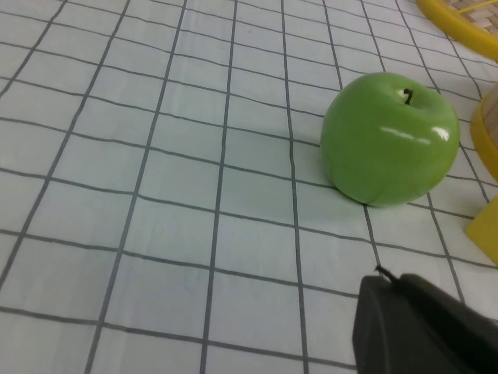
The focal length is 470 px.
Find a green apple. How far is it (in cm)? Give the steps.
Position in the image: (391, 126)
Edges: (326, 111), (447, 171)
Size in the image = sqrt((447 - 326)^2 + (171 - 111)^2) = 135 px
Physical size ≈ 7.7 cm
Distance = focal length * physical size / size in the image = 470 * 7.7 / 135 = 26.8 cm
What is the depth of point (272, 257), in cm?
26.0
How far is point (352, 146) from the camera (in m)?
0.273
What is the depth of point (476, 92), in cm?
44.4
